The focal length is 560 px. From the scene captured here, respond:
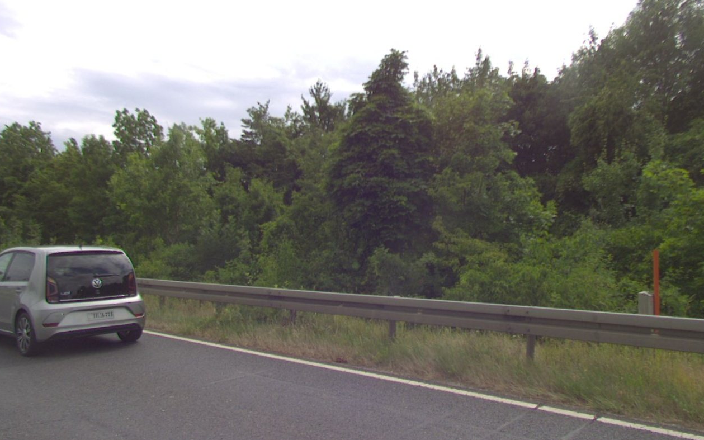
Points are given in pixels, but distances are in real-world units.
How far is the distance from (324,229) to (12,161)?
4052 centimetres

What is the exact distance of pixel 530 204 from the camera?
39.6ft

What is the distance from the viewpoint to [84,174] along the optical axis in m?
35.3

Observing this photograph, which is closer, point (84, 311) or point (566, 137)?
point (84, 311)

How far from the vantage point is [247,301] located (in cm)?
904

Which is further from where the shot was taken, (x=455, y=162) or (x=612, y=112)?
(x=612, y=112)

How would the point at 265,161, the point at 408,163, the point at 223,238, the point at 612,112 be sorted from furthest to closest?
the point at 265,161
the point at 612,112
the point at 223,238
the point at 408,163

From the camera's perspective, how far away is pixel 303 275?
1202cm

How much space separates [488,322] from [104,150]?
36.1 metres

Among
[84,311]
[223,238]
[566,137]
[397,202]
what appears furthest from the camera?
[566,137]

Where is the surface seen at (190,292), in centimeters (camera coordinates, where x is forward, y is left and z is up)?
(726, 211, -92)

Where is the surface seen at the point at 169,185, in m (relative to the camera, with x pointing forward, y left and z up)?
(18.68, 6.15, 1.12)

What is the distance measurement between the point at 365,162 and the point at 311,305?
4.88m

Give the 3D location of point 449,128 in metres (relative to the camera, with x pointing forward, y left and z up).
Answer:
(12.88, -2.24, 2.03)

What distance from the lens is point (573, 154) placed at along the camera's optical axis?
86.2 ft

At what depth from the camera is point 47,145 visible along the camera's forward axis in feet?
143

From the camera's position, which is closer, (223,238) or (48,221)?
(223,238)

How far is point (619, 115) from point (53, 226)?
119 feet

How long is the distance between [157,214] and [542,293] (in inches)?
514

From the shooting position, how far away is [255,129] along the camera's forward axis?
32.8 metres

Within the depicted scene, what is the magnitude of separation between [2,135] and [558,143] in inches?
1639

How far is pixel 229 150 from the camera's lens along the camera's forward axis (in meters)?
33.6

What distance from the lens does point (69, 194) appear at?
36399 mm
